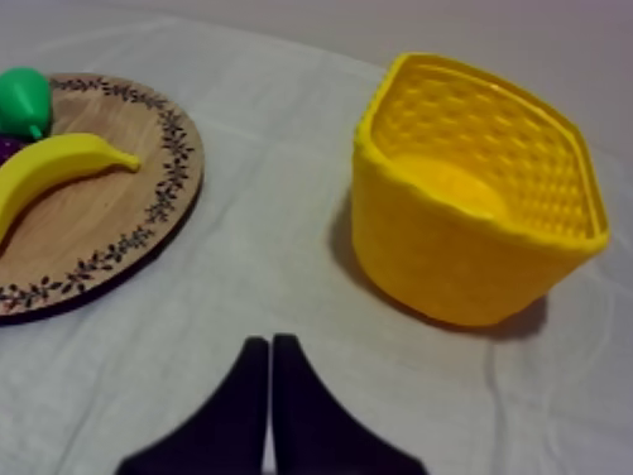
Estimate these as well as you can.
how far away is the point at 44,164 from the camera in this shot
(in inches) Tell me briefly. From where the picture was taken, the point at 44,164 is about 12.6in away.
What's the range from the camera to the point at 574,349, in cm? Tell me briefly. Relative to the camera, the point at 574,349 sits at a depth of 34.2cm.
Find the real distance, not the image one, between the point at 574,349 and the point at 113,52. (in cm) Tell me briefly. Between the point at 574,349 and the point at 113,52, the distance is 56.6cm.
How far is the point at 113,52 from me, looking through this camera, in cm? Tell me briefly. The depth of the point at 113,52 is 51.6cm.
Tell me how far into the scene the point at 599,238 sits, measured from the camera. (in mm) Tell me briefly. The range from the camera to the point at 599,238 is 266mm.
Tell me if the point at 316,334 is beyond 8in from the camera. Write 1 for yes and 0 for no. 1
